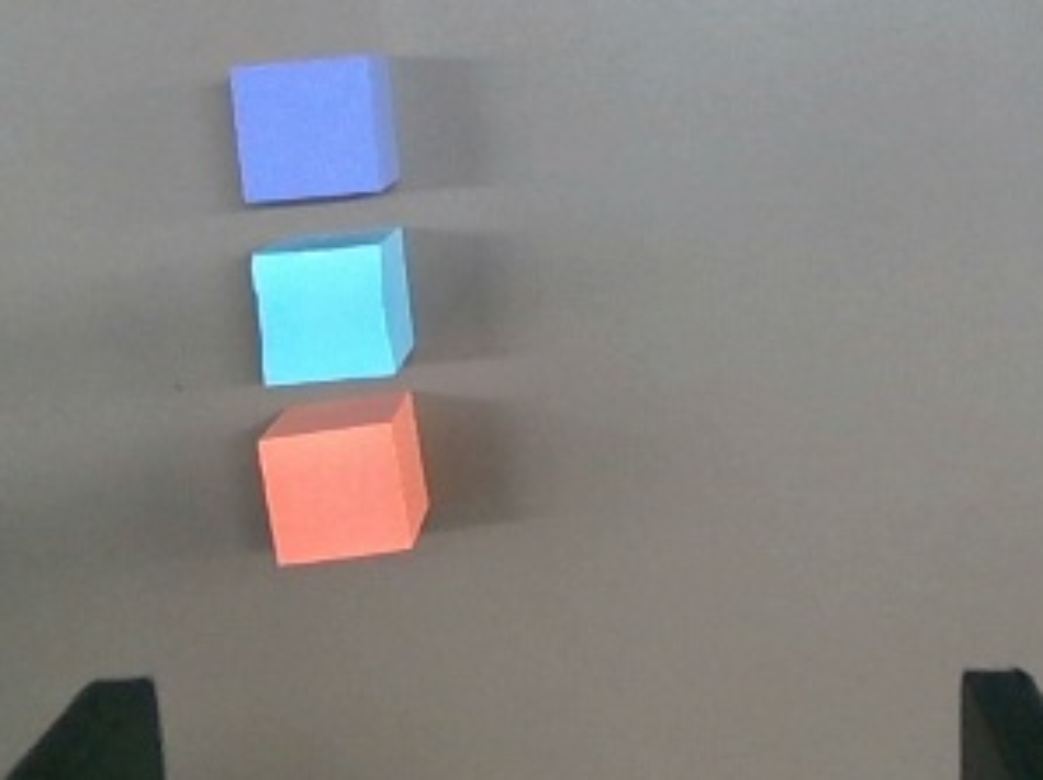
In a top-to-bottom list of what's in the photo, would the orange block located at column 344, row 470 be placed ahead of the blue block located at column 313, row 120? no
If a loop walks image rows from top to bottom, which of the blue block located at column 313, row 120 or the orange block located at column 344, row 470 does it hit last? the orange block
